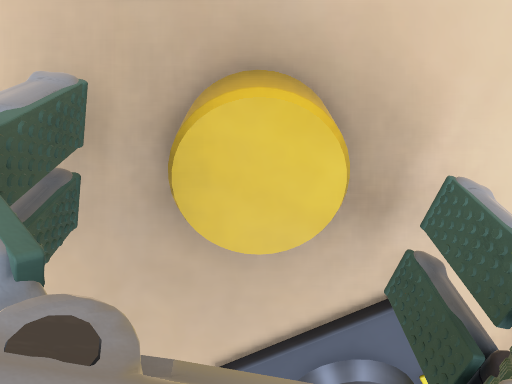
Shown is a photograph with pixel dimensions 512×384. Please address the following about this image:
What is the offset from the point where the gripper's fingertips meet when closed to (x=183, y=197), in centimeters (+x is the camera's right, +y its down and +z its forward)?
(-2.4, -0.1, -0.2)

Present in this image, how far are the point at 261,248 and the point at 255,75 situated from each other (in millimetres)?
59

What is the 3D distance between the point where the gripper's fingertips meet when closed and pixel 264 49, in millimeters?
52

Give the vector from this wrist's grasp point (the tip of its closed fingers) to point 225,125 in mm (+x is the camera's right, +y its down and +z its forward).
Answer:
(-9, -23, -13)

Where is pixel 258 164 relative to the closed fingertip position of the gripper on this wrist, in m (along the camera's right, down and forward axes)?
(0.000, -0.011, -0.007)

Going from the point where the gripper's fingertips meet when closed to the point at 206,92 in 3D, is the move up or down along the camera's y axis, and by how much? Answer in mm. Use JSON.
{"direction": "up", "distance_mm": 37}

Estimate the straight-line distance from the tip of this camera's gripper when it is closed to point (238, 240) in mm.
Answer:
17

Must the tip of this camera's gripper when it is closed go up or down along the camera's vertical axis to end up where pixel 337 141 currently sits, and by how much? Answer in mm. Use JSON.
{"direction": "up", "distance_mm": 18}

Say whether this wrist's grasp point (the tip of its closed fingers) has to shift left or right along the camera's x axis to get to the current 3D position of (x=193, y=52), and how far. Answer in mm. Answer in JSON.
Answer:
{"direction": "left", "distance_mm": 22}

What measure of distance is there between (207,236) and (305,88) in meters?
0.061

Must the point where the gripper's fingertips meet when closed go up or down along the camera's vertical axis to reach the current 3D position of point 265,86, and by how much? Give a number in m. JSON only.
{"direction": "up", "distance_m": 0.034}

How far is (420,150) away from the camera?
0.153m

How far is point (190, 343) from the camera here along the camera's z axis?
0.662 feet

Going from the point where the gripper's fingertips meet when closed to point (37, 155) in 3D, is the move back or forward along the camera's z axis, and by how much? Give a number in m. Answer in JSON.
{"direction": "back", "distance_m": 0.038}

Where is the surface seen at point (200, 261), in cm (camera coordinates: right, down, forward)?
(-2.5, 3.2, 17.7)

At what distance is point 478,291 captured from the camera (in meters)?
0.102

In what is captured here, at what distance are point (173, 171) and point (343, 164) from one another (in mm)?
53

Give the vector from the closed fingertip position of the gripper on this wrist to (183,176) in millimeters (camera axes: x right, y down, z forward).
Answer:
(-23, -8, -5)

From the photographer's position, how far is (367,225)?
0.169m

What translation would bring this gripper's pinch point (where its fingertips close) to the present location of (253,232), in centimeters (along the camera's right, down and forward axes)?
(-0.1, 1.1, 0.5)
